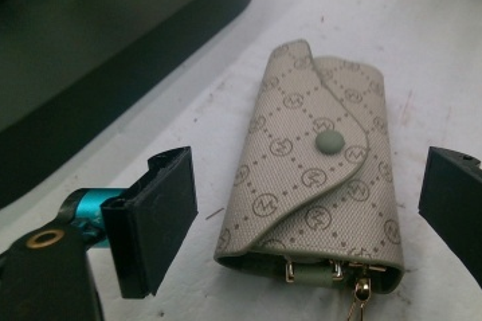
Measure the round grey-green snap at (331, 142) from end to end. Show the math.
Real span ≈ 1.0 cm
Endpoints: (316, 142), (344, 142)
Apparent span = 344 − 316 = 28 px
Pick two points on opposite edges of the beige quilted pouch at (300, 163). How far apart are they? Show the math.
Real span ≈ 5.9 cm
Endpoints: (244, 148), (392, 188)
Apparent span = √((392 − 244)² + (188 − 148)²) = 153 px
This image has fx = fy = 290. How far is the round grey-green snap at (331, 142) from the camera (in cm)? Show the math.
Depth = focal length × real span ÷ apparent span = 290 × 1.0 ÷ 28 = 10.4 cm
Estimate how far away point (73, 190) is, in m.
0.124
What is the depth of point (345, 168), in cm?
10.2
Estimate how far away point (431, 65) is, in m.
0.187
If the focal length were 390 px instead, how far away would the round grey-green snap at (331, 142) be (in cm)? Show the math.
Depth = focal length × real span ÷ apparent span = 390 × 1.0 ÷ 28 = 13.9 cm
